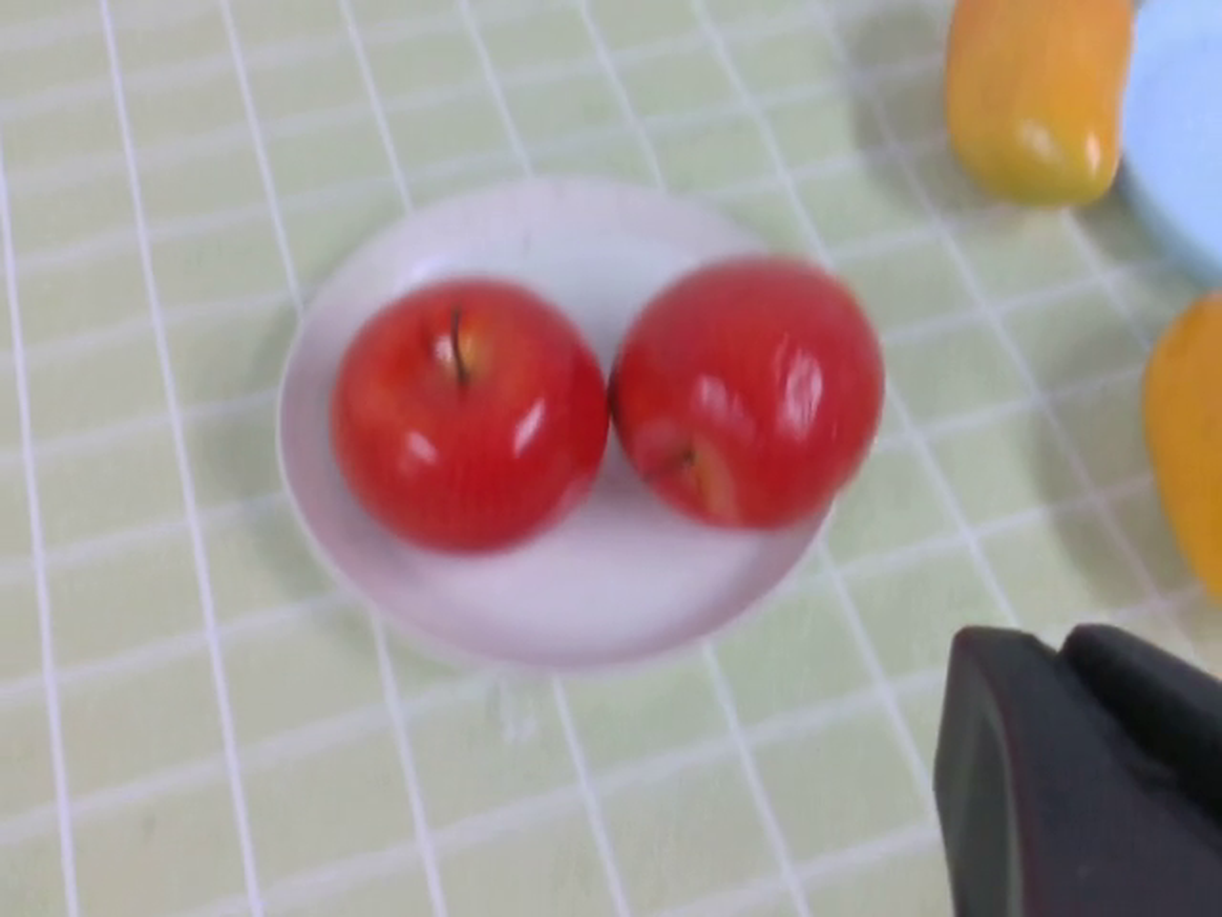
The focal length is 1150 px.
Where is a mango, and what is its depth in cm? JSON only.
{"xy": [1037, 67], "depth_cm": 40.3}
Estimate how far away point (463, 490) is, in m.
0.31
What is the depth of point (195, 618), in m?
0.35
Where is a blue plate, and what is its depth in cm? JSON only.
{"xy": [1173, 96], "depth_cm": 42.5}
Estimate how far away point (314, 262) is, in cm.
42.0
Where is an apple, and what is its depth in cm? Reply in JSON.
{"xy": [468, 400], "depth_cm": 30.8}
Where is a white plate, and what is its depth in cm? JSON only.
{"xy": [631, 581], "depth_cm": 36.0}
